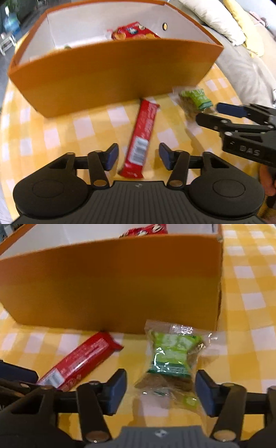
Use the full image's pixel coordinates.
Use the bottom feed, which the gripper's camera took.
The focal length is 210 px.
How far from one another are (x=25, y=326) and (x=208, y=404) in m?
0.291

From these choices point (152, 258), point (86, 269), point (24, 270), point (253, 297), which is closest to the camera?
point (152, 258)

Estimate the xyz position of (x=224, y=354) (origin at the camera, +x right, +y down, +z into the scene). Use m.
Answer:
(0.086, 0.019, 0.204)

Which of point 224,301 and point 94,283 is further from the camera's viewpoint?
point 224,301

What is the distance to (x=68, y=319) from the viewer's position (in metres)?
0.255

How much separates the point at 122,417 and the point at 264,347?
0.158m

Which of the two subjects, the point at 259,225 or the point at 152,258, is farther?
the point at 259,225

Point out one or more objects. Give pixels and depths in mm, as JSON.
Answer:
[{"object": "checked tablecloth", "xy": [274, 330], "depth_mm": 204}, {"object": "box", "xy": [113, 284], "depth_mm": 191}]

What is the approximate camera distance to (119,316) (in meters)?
0.224

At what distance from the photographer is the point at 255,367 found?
18.5 cm

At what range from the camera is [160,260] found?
0.160m

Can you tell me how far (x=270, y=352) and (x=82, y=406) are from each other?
19.1 cm

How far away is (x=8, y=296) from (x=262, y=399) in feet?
0.970

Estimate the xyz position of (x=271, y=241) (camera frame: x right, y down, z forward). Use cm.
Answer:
(24.3, -17.3, 31.5)

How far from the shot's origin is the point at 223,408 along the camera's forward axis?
7.3 cm

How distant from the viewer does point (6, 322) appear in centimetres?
31.8

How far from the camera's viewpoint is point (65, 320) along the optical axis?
25.8 centimetres

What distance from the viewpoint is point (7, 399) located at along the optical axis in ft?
0.382
